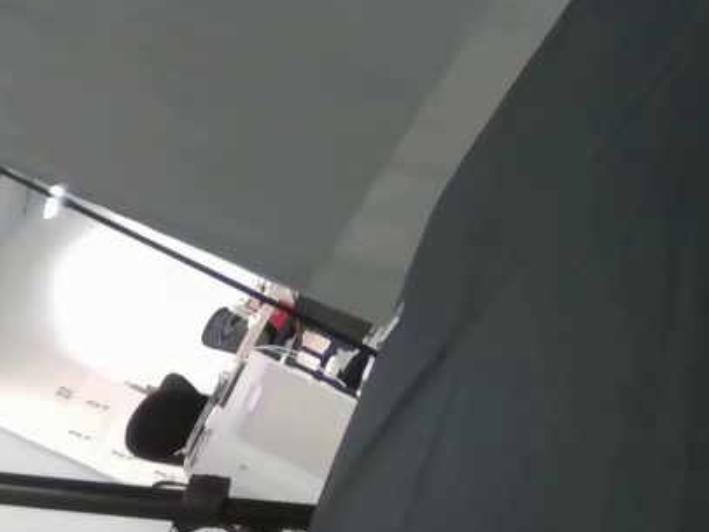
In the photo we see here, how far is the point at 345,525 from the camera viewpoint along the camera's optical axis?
62.1 centimetres

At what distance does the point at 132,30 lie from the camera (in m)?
1.990

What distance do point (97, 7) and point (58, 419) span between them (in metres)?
4.823

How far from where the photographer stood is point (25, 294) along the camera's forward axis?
6676 mm

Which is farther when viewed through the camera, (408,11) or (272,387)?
(272,387)

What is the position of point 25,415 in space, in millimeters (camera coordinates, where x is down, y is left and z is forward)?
(869, 1911, 6390)

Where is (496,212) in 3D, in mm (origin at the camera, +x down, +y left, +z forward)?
(-33, -88, 658)

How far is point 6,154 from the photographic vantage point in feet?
7.656

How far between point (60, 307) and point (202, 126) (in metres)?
4.816

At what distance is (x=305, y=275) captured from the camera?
2436mm

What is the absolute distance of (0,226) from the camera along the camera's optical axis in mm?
6818

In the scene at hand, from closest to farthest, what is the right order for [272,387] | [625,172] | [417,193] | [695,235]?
[695,235] → [625,172] → [417,193] → [272,387]

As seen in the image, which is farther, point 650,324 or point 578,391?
point 578,391

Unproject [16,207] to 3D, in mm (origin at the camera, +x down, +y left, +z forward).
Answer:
(-377, 2137, 6893)

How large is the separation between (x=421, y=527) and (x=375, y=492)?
125 mm

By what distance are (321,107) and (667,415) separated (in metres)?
1.791

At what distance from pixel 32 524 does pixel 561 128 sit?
1870 mm

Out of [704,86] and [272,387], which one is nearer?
[704,86]

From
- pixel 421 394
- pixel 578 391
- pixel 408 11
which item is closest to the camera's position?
pixel 578 391

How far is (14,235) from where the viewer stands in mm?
6818

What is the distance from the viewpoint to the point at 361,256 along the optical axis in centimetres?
234.3

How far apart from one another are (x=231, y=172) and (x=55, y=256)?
4870 mm

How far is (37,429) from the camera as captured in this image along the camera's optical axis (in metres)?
6.371
